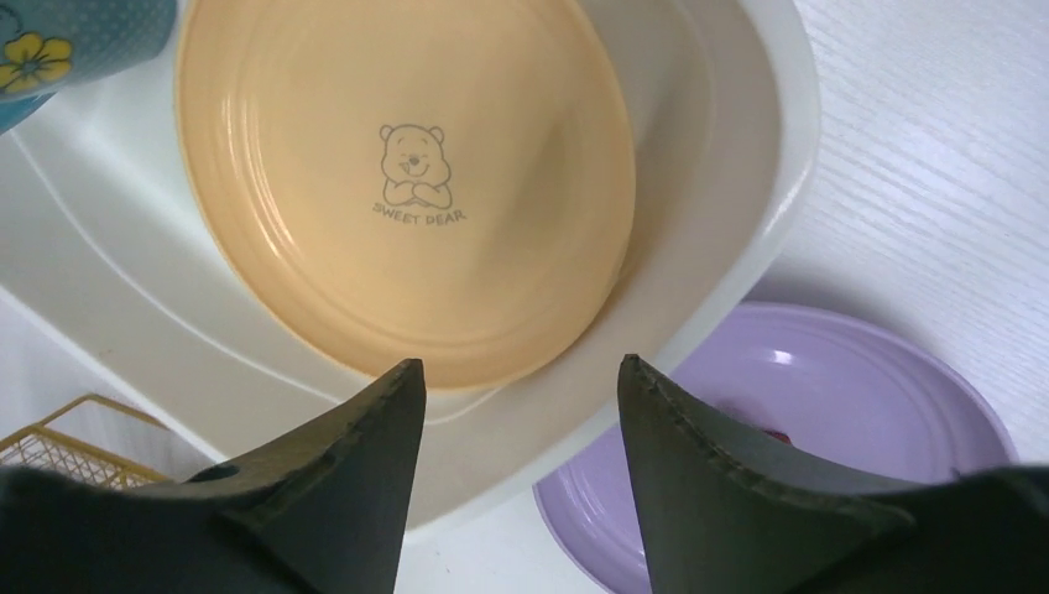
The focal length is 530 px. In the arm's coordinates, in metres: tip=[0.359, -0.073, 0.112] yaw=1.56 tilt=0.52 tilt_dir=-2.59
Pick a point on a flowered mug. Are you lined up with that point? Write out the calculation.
Flowered mug: at (71, 40)
Going straight down, the gripper lands at: (582, 244)
Offset right in the image ≈ -0.182 m
Offset up in the image ≈ 0.082 m
Image right, in the arm's axes = (cos(yaw), sin(yaw)) = (cos(1.56), sin(1.56)) = (0.011, 1.000)
Image up, in the arm's axes = (-sin(yaw), cos(yaw)) = (-1.000, 0.011)
Move = offset right × image right + offset up × image up = -0.182 × (0.011, 1.000) + 0.082 × (-1.000, 0.011) = (-0.084, -0.181) m
Goal = tip + move = (0.359, -0.073) + (-0.084, -0.181) = (0.275, -0.254) m
Length of the move = √((-0.084)² + (-0.181)²) = 0.200 m
Lined up (within 0.02 m)? 0.200 ≥ 0.02, so no
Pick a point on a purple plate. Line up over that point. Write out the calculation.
Purple plate: at (803, 370)
Going straight down, the gripper lands at: (582, 244)
Offset right in the image ≈ 0.101 m
Offset up in the image ≈ -0.050 m
Image right, in the arm's axes = (cos(yaw), sin(yaw)) = (cos(1.56), sin(1.56)) = (0.011, 1.000)
Image up, in the arm's axes = (-sin(yaw), cos(yaw)) = (-1.000, 0.011)
Move = offset right × image right + offset up × image up = 0.101 × (0.011, 1.000) + (-0.050) × (-1.000, 0.011) = (0.051, 0.100) m
Goal = tip + move = (0.359, -0.073) + (0.051, 0.100) = (0.410, 0.027) m
Length of the move = √(0.051² + 0.100²) = 0.112 m
Lined up before the move (within 0.02 m)? 0.112 ≥ 0.02, so no
